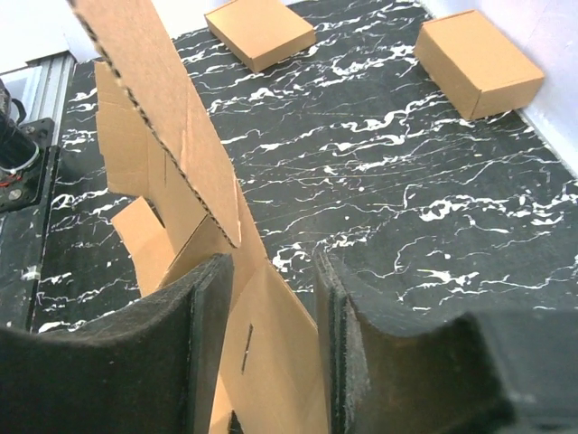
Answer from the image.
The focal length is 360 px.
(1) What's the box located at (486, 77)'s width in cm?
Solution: approx. 11.6 cm
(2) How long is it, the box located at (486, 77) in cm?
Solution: approx. 19.6 cm
